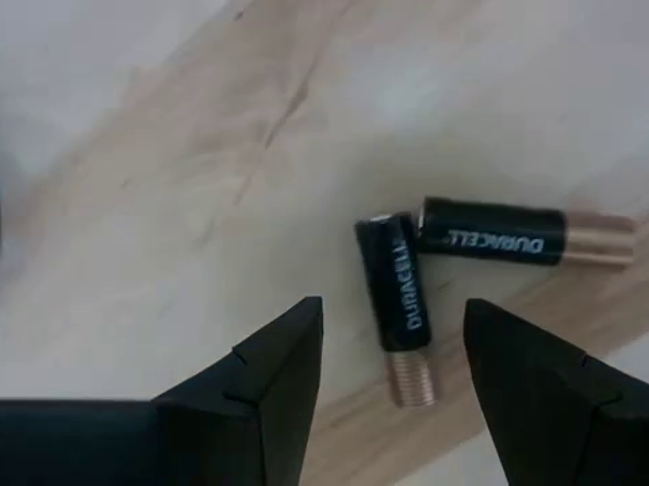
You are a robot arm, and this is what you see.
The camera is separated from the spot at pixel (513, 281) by 11.1 cm.
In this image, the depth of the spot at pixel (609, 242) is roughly 10.3 cm.
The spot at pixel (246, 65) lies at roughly 11.1 cm from the camera.
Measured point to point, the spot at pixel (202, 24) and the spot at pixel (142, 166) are 3.9 cm apart.
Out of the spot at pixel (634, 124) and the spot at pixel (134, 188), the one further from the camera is the spot at pixel (134, 188).
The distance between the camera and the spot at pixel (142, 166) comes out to 11.9 cm.
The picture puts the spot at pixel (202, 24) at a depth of 11.1 cm.
